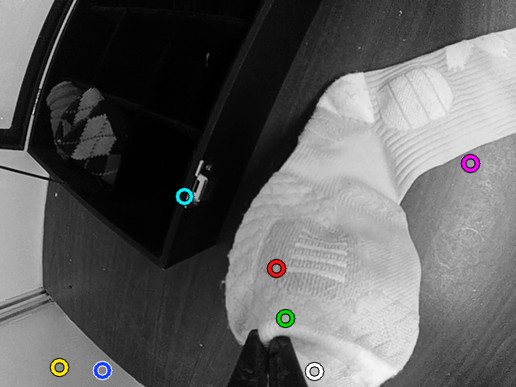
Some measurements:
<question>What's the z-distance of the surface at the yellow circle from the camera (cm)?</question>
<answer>30.2</answer>
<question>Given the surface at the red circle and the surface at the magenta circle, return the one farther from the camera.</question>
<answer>surface at the magenta circle</answer>
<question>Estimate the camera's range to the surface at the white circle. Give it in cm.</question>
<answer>9.0</answer>
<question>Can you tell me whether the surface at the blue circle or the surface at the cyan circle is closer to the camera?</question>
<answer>surface at the cyan circle</answer>
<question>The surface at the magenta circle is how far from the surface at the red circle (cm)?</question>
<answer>18.0</answer>
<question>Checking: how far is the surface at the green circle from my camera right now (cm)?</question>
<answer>8.6</answer>
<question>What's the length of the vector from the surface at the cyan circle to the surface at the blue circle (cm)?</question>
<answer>40.7</answer>
